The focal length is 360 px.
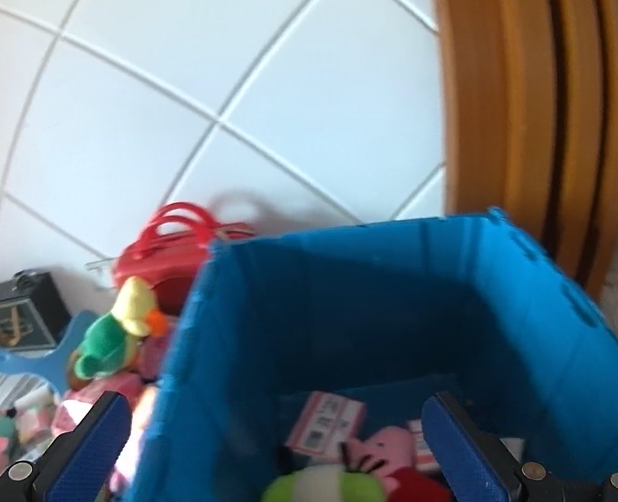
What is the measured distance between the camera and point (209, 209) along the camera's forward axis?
2.457 ft

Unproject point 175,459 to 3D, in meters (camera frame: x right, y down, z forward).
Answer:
(-0.093, 0.146, 0.209)

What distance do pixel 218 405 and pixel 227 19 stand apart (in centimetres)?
65.0

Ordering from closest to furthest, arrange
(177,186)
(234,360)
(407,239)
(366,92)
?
(234,360), (407,239), (366,92), (177,186)

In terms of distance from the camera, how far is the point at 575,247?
0.661 m

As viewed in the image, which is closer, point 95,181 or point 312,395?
point 312,395

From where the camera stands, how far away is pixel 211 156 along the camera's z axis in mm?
696

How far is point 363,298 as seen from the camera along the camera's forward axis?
1.693ft

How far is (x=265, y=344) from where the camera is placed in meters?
0.539

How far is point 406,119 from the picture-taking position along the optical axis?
2.237 ft

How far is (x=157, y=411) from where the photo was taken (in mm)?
227

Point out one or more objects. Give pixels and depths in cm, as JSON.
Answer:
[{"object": "small printed box", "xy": [328, 422], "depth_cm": 47.7}]

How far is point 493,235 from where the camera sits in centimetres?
45.1

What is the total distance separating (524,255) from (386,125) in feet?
1.359

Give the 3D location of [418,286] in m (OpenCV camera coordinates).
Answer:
(0.163, 0.050, 0.514)

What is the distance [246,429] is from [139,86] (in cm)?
65.1

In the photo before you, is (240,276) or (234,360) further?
(240,276)

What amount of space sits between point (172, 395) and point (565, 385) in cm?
37.6
